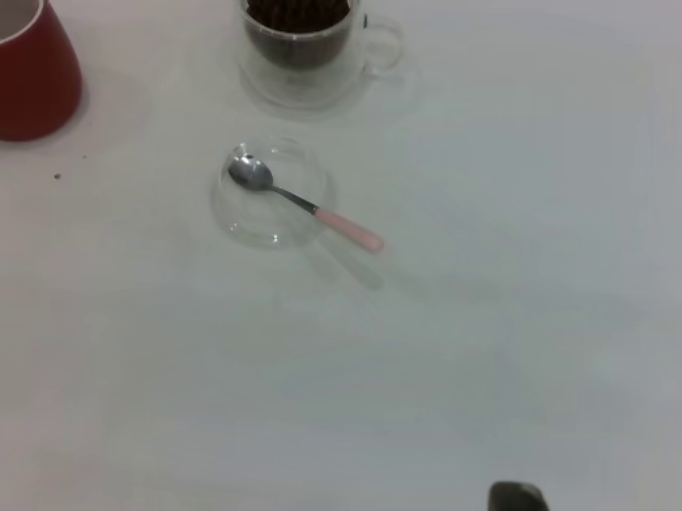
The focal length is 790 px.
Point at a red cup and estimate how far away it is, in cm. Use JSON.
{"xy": [22, 65], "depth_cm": 52.0}
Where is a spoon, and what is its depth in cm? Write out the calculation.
Location: (246, 170)
Edge pixels: (233, 162), (372, 252)
Span in the image = √((372 − 233)² + (252 − 162)²) = 166 px
Real span ≈ 12.0 cm
Distance = focal length × real span / span in the image = 790 × 12.0 / 166 = 57.1 cm
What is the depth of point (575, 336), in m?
0.516
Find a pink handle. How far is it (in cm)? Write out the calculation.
Location: (365, 238)
Edge pixels: (317, 212), (381, 247)
Span in the image = √((381 − 317)² + (247 − 212)²) = 73 px
Real span ≈ 5.2 cm
Distance = focal length × real span / span in the image = 790 × 5.2 / 73 = 56.3 cm
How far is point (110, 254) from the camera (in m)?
0.523
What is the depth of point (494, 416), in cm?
48.6
